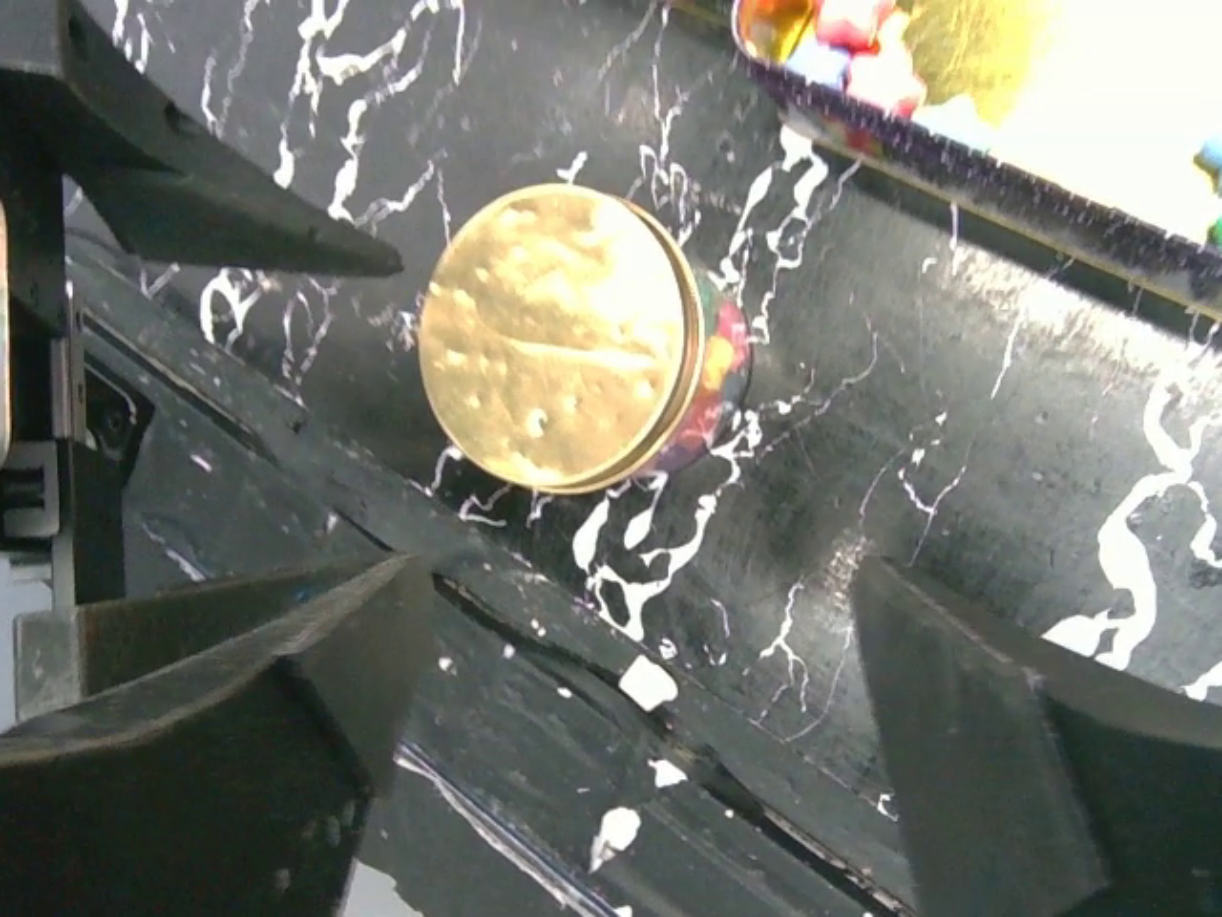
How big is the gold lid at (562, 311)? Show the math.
Actual size ≈ 8.1 cm
Edge pixels: (532, 488), (584, 189)
Size in the image = √((584 - 532)² + (488 - 189)²) = 303 px
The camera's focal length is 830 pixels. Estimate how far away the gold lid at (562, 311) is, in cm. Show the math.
Depth = focal length · actual size / size in the image = 830 · 8.1 / 303 = 22.2 cm
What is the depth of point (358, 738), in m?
0.117
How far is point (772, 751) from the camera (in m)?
0.278
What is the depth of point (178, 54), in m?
0.360
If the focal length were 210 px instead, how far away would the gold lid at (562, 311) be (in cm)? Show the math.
Depth = focal length · actual size / size in the image = 210 · 8.1 / 303 = 5.6 cm
